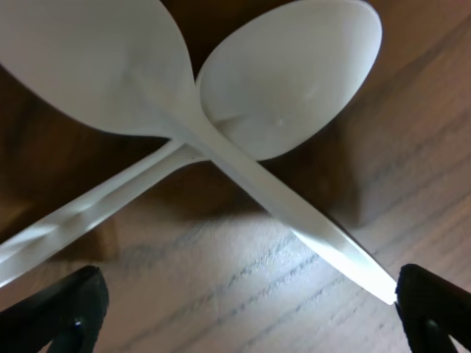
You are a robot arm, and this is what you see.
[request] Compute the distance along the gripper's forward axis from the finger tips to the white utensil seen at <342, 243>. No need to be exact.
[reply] 22 millimetres.
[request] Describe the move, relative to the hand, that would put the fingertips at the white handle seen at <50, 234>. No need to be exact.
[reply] 63 millimetres left, 11 millimetres up, 13 millimetres forward.
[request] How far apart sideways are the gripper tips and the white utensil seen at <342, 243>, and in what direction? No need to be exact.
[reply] 35 millimetres right.
